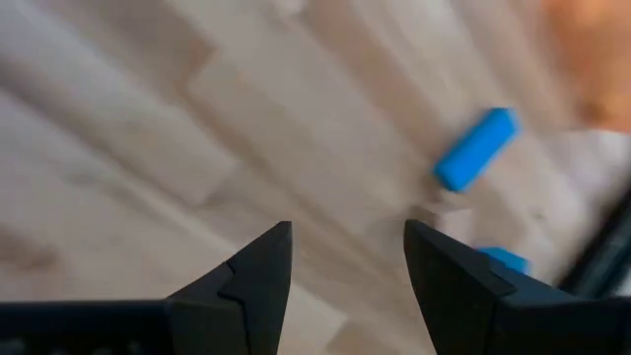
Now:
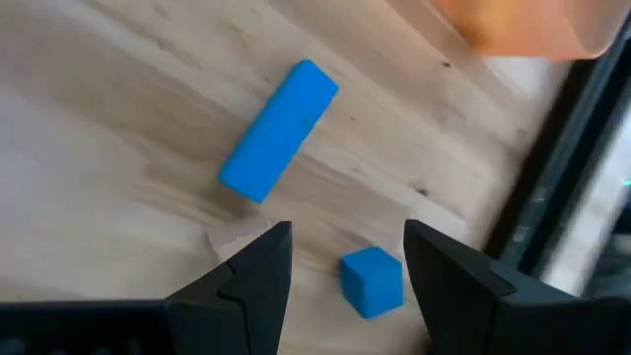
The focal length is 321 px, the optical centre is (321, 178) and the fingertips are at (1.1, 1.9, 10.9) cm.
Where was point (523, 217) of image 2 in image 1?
[598, 254]
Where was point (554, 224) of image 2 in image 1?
[620, 265]
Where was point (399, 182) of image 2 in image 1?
[525, 205]
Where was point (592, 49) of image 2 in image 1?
out of view
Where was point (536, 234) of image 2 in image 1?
[608, 271]
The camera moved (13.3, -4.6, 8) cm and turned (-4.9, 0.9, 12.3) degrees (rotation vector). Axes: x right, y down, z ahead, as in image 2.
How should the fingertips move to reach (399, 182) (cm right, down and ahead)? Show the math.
Match in image 1: (525, 205)
Lens distortion: small
Corrected for the turn = (525, 205) rotated by (4.9, -0.9, -12.3) degrees = (517, 134)
Shift in x = 517 - 399 = 118 px
Pixels from centre = 517 - 321 = 196 px
Depth = (focal length * move right - pixels from centre * move ahead) / shift = (321 * 13.3 - 196 * 8) / 118 = (4269.3 - 1568) / 118 = 2701.3 / 118 = 22.9 cm
Right of the camera = (x - centre x) * depth / focal length = (399 - 321) * 22.9 / 321 = 5.6 cm
Down from the camera = (y - centre y) * depth / focal length = (182 - 178) * 22.9 / 321 = 0.3 cm
From the fingertips = (right, down, depth) - fingertips = (5.6, 0.3, 22.9) - (1.1, 1.9, 10.9) = (4.5, -1.6, 12.0) cm
Would closing now pinch that exact spot? no
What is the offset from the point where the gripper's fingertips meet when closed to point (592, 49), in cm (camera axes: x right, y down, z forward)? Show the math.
Match in image 1: out of view, so can't triangulate
Depth by eye ≈ 18.1 cm
Right of the camera ≈ 15.5 cm
Down from the camera ≈ -7.3 cm
From the fingertips = (right, down, depth) - fingertips = (15.5, -7.3, 18.1) - (1.1, 1.9, 10.9) = (14.4, -9.2, 7.2) cm
Would closing now pinch that exact spot? no
